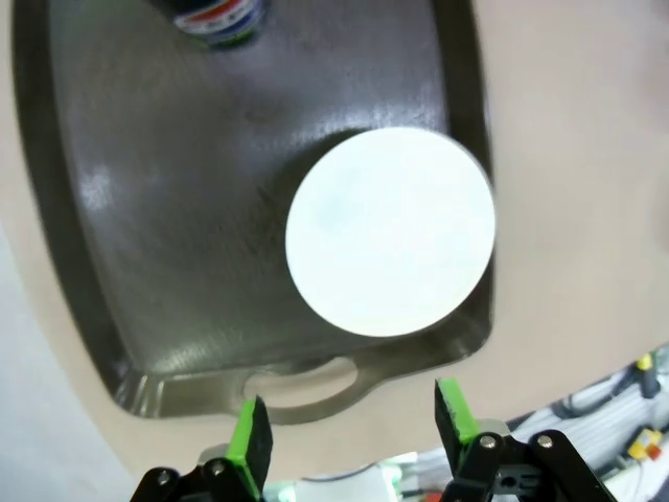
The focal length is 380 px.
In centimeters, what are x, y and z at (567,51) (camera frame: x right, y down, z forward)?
(19.8, -17.1, 23.4)

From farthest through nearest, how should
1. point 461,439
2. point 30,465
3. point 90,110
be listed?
point 30,465
point 90,110
point 461,439

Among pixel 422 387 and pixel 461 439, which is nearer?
pixel 461 439

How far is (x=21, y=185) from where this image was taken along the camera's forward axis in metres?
0.19

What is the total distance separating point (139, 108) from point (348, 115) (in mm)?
122

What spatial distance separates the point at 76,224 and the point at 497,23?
12.57 inches

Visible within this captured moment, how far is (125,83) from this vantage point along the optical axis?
183mm

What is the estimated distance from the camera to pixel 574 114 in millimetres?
255

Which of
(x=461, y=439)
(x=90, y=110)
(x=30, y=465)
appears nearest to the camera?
(x=461, y=439)

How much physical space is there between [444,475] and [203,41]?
0.74 m

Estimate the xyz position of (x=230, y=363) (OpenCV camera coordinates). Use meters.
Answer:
(-0.066, 0.072, 0.250)

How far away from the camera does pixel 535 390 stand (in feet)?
1.18

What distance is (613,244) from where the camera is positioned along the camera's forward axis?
31.4 cm

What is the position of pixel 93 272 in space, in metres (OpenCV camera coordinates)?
(-0.154, 0.009, 0.218)

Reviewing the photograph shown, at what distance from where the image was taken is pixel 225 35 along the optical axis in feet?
0.56

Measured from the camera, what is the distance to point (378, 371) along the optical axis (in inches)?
10.55

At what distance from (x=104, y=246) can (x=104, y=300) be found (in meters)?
0.04

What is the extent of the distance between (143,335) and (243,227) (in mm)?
106

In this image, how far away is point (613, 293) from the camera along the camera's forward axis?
34.0 cm

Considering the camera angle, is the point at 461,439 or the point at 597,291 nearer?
the point at 461,439

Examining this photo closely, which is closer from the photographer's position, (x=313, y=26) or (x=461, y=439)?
(x=461, y=439)

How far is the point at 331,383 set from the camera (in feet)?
0.88

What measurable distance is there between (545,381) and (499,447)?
1.106ft
